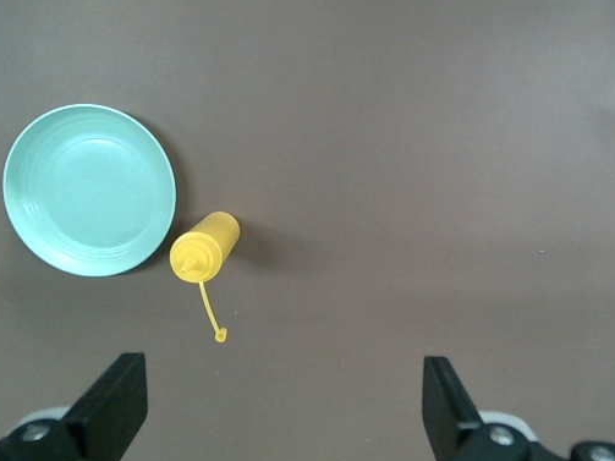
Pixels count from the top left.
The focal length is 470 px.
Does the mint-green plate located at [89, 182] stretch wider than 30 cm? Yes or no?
No.
